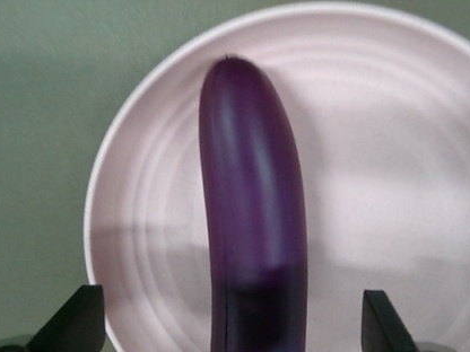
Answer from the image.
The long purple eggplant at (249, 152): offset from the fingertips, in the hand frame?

right: 0.6 centimeters; up: 6.2 centimeters; back: 0.6 centimeters

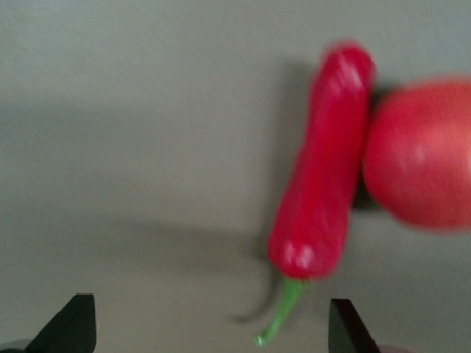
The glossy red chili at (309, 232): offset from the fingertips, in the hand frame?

right: 4.8 centimeters; up: 2.5 centimeters; forward: 5.2 centimeters

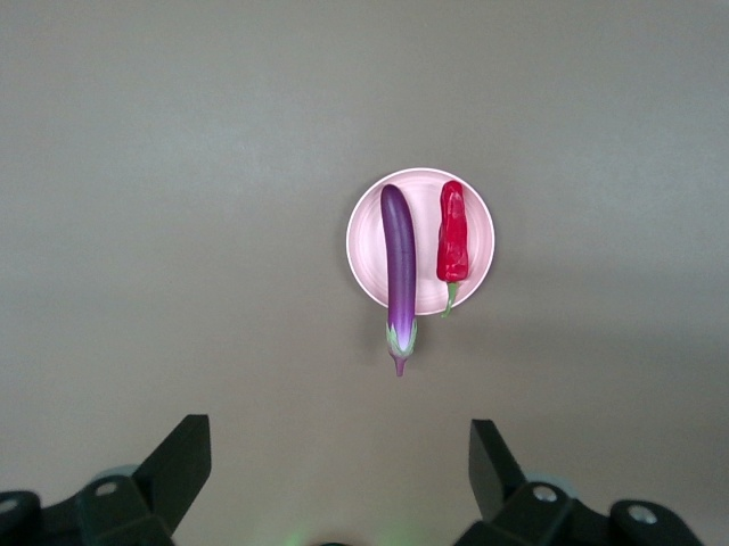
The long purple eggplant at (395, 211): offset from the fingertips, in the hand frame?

right: 4.5 centimeters; up: 11.2 centimeters; forward: 41.5 centimeters

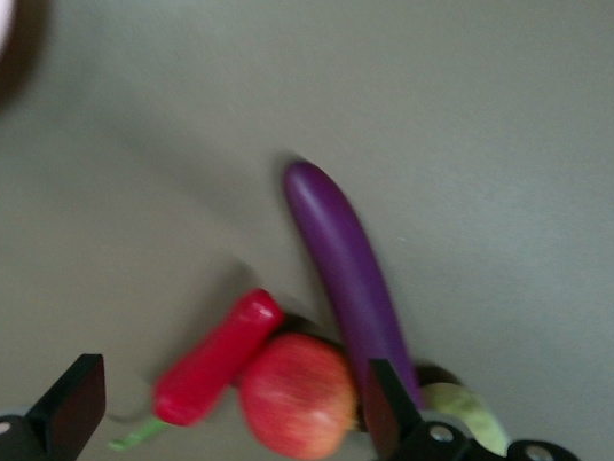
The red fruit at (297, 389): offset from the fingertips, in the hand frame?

right: 3.0 centimeters; down: 5.1 centimeters; forward: 9.9 centimeters

